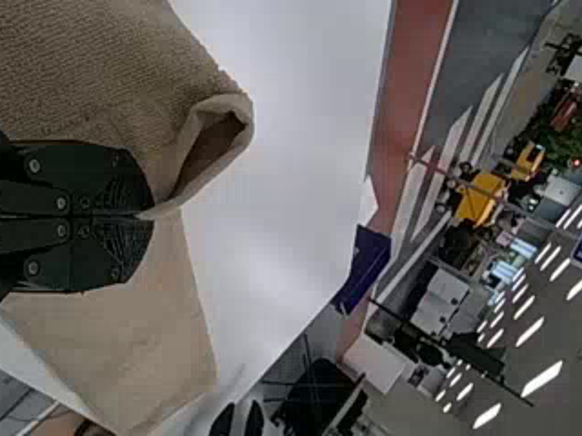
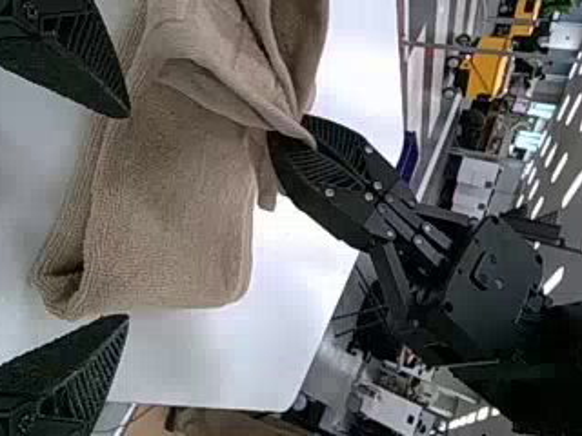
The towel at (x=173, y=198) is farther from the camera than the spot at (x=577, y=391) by six centimetres.
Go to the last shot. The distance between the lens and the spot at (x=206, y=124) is twenty-six centimetres.
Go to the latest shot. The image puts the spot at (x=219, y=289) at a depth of thirty-two centimetres.
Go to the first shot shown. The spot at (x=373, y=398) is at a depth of six hundred thirty-three centimetres.
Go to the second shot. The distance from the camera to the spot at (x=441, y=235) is twenty-four centimetres.
